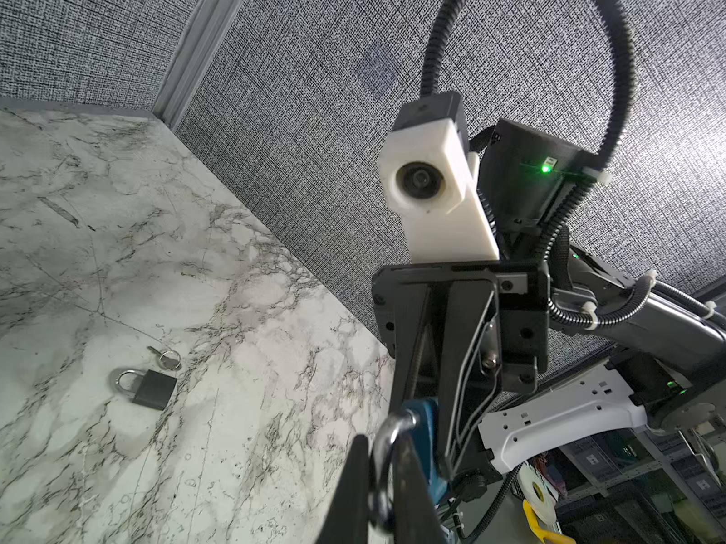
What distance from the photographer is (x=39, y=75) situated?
451 millimetres

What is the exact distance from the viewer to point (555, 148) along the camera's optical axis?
0.183 m

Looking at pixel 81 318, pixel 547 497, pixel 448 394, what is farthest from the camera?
pixel 547 497

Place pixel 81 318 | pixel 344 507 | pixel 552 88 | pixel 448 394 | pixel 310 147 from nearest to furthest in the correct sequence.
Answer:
1. pixel 344 507
2. pixel 448 394
3. pixel 81 318
4. pixel 552 88
5. pixel 310 147

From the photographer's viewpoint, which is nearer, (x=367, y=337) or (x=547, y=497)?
(x=367, y=337)

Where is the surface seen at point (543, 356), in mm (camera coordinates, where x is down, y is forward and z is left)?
(44, 163, -101)

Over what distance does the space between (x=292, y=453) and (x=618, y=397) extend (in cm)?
40.6

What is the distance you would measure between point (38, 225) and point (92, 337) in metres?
0.137

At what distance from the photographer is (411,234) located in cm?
16.3

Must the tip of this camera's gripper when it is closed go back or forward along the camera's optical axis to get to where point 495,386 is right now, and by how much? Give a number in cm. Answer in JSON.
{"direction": "forward", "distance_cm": 6.5}

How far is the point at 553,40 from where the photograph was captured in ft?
1.637

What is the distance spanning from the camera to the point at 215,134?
669 millimetres

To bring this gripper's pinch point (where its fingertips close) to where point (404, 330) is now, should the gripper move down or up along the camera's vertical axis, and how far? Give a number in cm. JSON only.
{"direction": "up", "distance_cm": 2.5}

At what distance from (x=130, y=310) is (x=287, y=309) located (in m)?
0.224

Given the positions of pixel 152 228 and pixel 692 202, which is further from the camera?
pixel 692 202

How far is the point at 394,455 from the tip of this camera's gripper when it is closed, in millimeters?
14

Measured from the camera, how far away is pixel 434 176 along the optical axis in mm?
131

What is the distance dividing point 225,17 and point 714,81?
84.4 cm

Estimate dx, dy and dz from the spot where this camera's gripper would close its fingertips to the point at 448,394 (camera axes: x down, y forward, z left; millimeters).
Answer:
(-6, 29, -31)

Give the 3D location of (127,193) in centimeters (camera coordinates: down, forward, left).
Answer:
(-10.3, 45.0, 33.1)

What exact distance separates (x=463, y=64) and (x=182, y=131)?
58.5 cm

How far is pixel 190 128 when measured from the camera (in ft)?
2.214

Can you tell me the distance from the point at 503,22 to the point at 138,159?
0.632 metres

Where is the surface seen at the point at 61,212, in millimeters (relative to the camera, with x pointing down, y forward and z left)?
(-64, 371, 344)

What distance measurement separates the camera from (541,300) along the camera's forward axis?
157 mm

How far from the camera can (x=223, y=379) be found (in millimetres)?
378
